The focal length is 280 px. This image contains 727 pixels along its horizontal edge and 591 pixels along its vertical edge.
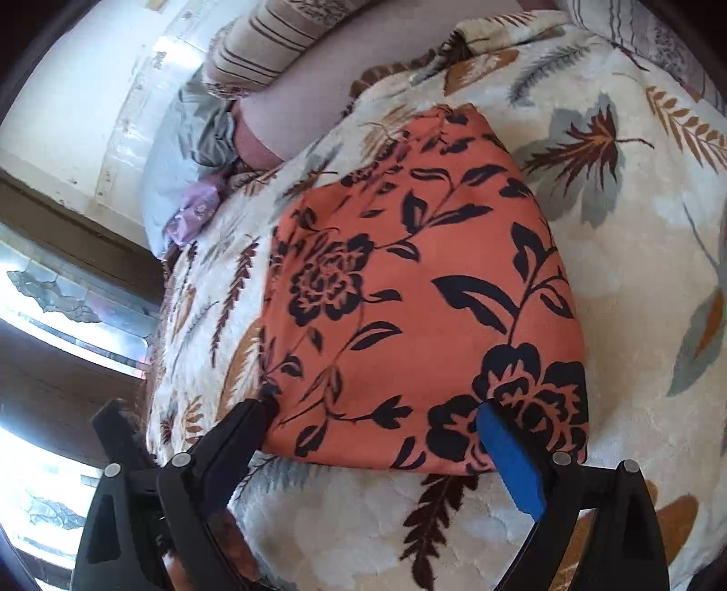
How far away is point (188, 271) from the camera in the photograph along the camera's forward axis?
64.7cm

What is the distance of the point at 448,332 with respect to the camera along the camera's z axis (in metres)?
0.136

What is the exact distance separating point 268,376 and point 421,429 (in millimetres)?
128

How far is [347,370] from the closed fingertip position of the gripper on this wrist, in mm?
33

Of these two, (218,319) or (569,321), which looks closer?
(569,321)

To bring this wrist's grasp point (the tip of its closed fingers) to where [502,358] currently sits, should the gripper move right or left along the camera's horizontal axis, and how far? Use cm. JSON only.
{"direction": "right", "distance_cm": 6.1}

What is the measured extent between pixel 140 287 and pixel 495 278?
1.398 metres

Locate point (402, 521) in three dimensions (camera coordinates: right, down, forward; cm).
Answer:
(2.1, 12.6, 14.1)

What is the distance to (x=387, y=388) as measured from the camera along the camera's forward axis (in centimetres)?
14.5

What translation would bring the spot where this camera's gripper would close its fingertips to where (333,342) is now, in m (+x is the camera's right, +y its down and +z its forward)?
(-0.023, -0.022, 0.049)

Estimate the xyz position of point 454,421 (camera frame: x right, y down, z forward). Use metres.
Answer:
(0.040, 0.047, 0.119)

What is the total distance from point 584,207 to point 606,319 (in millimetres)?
84

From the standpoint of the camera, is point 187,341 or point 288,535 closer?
point 288,535

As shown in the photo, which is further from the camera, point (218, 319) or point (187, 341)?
point (187, 341)

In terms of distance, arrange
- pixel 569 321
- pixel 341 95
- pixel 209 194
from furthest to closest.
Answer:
1. pixel 209 194
2. pixel 341 95
3. pixel 569 321

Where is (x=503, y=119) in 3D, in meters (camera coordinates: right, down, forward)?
(0.139, -0.206, 0.207)

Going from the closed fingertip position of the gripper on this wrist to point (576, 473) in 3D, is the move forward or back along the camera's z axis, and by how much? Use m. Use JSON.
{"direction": "back", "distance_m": 0.072}

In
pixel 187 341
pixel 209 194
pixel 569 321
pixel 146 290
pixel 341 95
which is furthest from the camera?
pixel 146 290

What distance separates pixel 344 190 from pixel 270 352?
162 millimetres

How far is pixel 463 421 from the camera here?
0.384 feet

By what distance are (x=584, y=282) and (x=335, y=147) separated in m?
0.405

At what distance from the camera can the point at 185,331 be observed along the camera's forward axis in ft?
1.668

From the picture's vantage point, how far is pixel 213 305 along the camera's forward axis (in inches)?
17.49

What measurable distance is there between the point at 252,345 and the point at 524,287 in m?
0.299

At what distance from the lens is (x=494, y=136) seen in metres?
0.166

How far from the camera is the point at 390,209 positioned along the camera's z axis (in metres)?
0.189

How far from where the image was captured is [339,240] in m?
0.212
